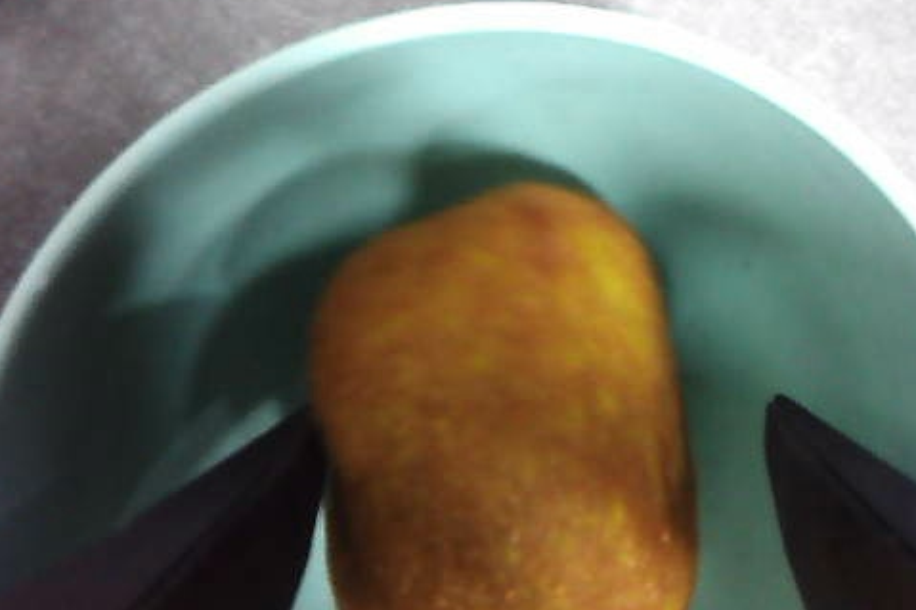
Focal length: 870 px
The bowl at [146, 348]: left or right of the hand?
Left

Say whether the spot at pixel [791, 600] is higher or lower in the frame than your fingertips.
Lower

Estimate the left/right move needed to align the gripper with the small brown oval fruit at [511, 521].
Left 0.5 centimeters

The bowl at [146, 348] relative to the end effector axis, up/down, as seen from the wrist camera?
Up 1.2 centimeters

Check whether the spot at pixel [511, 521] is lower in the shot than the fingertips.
Yes

